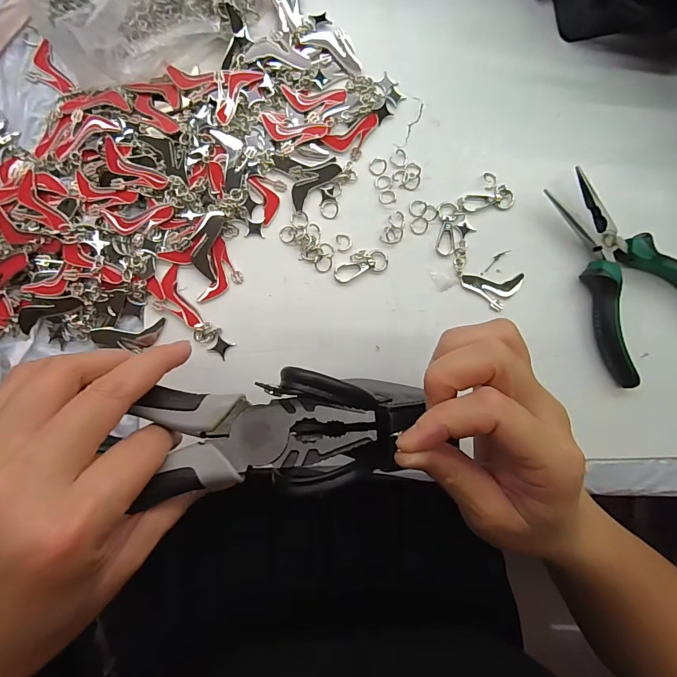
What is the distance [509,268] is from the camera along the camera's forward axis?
0.297m

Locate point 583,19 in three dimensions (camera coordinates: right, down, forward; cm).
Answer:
(18.2, -23.9, 28.1)

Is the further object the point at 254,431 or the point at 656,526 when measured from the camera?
the point at 656,526

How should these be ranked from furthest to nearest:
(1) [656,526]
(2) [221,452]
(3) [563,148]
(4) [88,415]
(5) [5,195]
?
(1) [656,526] > (3) [563,148] > (5) [5,195] > (2) [221,452] > (4) [88,415]

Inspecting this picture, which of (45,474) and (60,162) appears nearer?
(45,474)

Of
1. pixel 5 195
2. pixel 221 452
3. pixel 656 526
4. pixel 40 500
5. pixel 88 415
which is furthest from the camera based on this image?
pixel 656 526

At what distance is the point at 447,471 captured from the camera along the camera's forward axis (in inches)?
7.24

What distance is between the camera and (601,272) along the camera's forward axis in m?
0.288

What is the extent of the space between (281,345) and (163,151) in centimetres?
15.5

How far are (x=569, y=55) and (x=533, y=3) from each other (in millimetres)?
49

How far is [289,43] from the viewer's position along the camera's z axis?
26.5 centimetres

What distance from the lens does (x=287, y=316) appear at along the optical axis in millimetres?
278

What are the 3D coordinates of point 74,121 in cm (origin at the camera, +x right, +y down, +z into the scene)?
(-17.9, -14.8, 24.8)

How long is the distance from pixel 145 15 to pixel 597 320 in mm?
386

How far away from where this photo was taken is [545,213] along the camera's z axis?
0.295 meters

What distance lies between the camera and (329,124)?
27.3 centimetres

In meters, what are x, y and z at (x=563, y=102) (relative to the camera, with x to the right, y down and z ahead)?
(0.176, -0.186, 0.302)

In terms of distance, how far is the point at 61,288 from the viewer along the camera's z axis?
24.9cm

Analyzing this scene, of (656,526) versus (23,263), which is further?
(656,526)

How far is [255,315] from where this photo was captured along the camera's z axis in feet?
0.903

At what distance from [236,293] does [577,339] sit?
255 mm

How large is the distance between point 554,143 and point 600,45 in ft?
0.290

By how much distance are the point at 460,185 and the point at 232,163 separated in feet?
0.550
